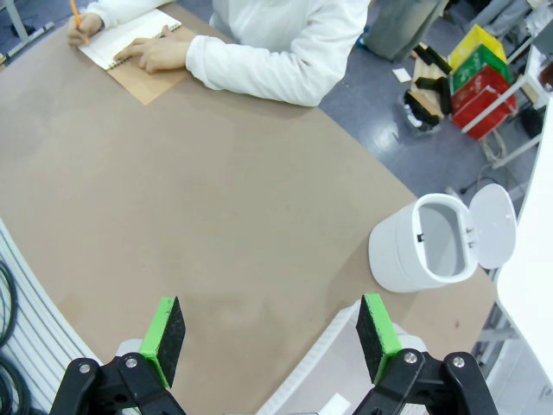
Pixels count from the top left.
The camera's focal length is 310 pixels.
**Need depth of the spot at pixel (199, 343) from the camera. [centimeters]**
42.8

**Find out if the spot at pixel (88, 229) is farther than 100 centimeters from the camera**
no

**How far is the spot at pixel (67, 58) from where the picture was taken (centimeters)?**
52.9

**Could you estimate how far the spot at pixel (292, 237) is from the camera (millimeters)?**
506

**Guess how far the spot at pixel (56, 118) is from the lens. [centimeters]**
48.4

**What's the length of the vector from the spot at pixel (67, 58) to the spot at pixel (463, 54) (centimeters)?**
262.0

